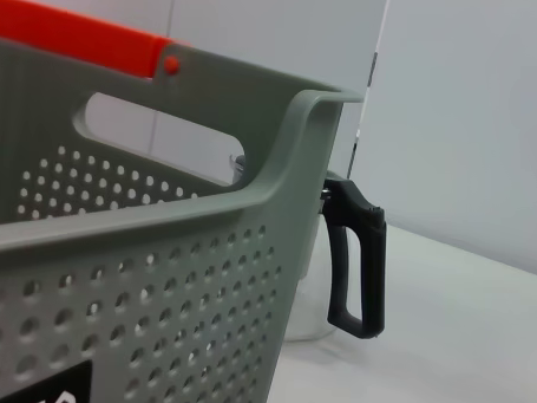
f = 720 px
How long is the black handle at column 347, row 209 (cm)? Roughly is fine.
11 cm

